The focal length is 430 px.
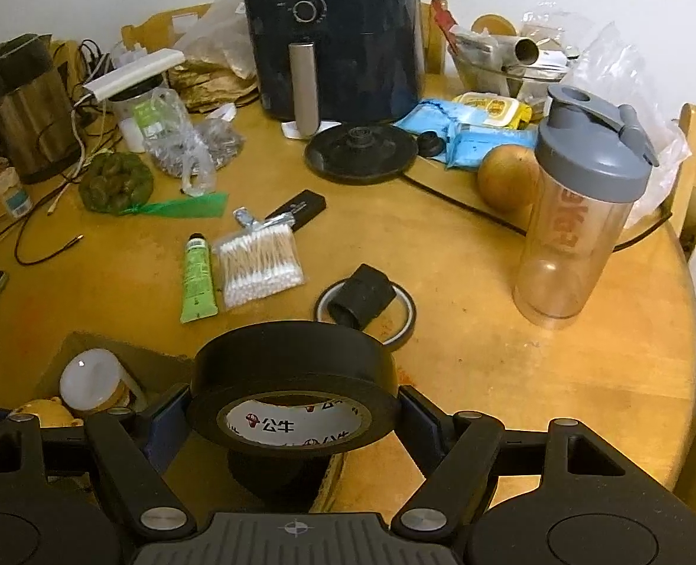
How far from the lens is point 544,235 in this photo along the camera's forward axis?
320 mm

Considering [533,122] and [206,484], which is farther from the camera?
[533,122]

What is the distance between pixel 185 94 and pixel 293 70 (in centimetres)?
35.5

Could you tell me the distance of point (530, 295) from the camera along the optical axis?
0.367 meters

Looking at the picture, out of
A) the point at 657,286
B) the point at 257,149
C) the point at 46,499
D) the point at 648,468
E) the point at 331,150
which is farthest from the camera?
the point at 257,149

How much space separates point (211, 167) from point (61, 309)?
0.901 feet

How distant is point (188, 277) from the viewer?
418 mm

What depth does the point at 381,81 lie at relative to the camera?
22.83 inches

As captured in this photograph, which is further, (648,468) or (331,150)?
(331,150)

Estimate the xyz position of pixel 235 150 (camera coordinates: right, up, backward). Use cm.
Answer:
(-16.0, 19.3, -60.9)

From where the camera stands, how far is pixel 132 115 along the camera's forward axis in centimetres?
60.5

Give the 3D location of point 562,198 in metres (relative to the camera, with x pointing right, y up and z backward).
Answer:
(0.151, 0.058, -0.280)

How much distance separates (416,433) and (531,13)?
785 millimetres

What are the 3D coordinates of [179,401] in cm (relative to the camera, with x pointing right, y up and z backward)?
(-4.6, -3.3, -11.4)

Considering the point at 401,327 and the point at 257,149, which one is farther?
the point at 257,149

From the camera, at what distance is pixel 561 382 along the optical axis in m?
0.333

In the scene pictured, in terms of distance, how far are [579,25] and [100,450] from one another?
2.804ft

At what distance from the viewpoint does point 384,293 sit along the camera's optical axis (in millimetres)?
372

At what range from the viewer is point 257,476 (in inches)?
9.91

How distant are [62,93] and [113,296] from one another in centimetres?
46.7

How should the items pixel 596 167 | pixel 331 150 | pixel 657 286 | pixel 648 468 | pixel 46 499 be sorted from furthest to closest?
pixel 331 150, pixel 657 286, pixel 648 468, pixel 596 167, pixel 46 499

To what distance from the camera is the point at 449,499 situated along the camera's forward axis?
0.206 feet

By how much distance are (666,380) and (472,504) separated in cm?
37.7
